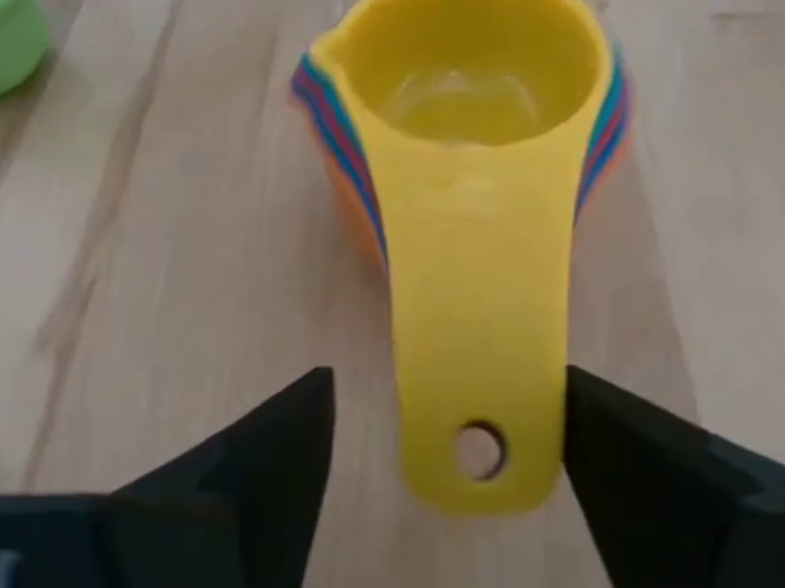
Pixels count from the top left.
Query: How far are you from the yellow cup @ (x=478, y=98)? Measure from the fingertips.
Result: 85 millimetres
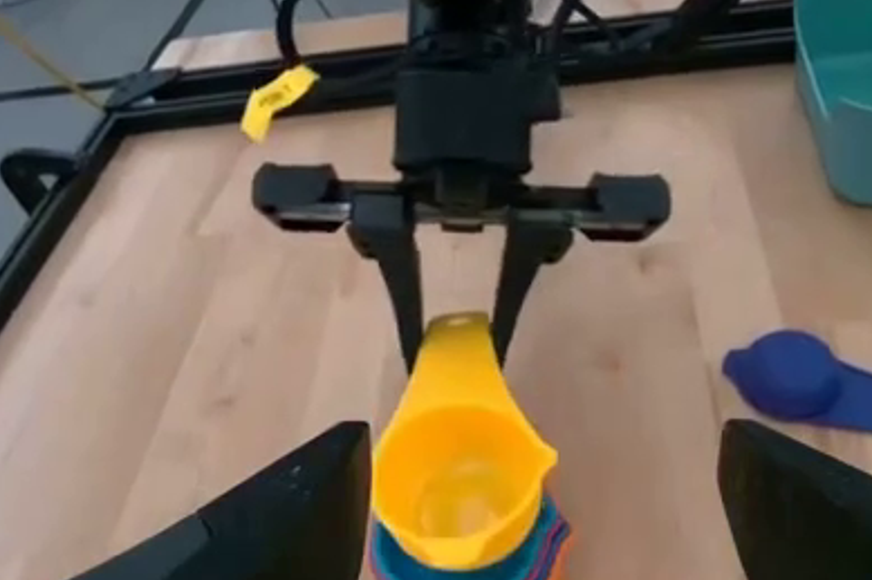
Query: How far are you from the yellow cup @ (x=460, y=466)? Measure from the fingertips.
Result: 180 millimetres
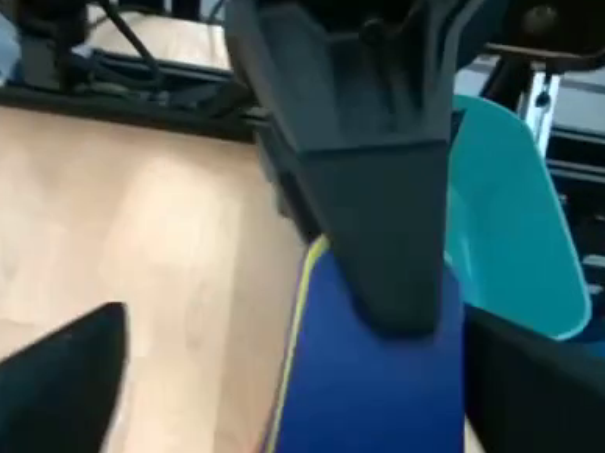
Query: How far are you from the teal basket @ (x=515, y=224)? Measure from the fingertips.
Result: 292 millimetres
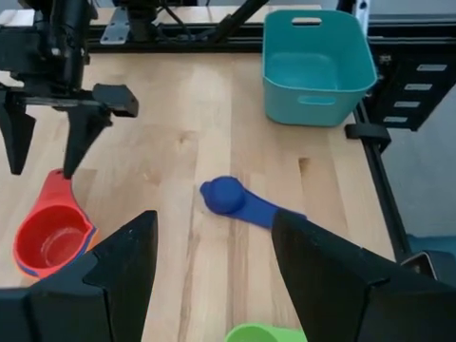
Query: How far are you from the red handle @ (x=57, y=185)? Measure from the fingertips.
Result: 299 millimetres
